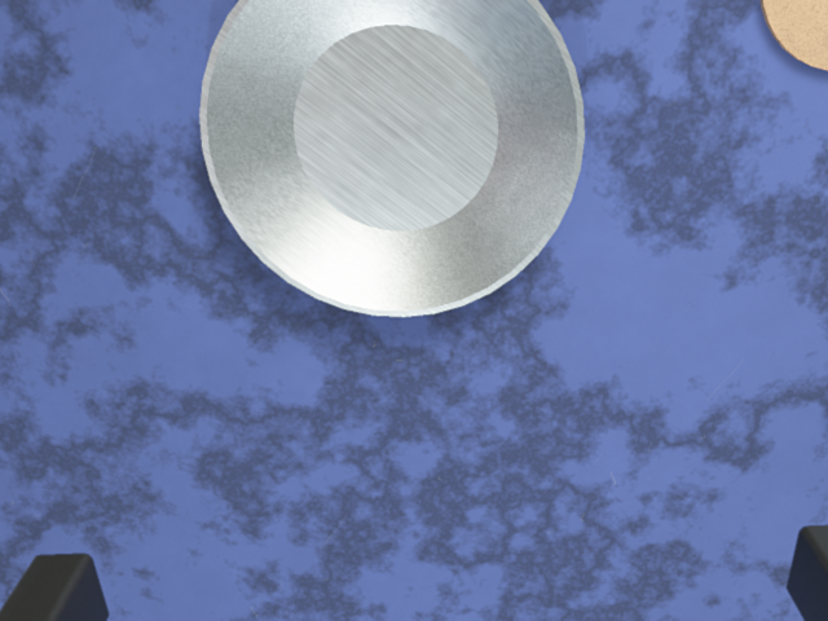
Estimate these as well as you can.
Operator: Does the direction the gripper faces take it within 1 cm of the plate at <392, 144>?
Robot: no
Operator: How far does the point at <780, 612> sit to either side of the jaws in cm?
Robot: 21.5 right
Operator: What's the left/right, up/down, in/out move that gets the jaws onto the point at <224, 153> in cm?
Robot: 9.4 left, then 0.5 up, then 25.0 forward
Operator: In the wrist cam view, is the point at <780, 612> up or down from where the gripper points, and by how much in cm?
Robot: 29.0 down
